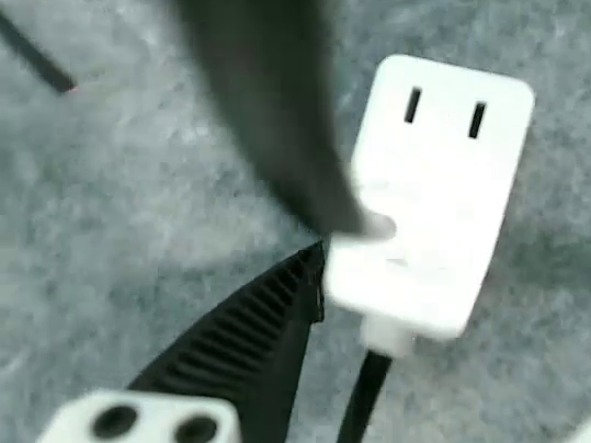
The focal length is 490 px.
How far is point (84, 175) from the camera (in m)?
0.119
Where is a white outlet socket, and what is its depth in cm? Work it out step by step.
Location: (444, 196)
Edge pixels: (391, 319), (460, 66)
Apparent size = sqrt((460 - 391)**2 + (319 - 66)**2) = 262 px
Physical size ~ 5.3 cm
Depth = focal length * physical size / apparent size = 490 * 5.3 / 262 = 9.9 cm
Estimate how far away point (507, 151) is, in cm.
9.5
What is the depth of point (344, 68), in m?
0.108
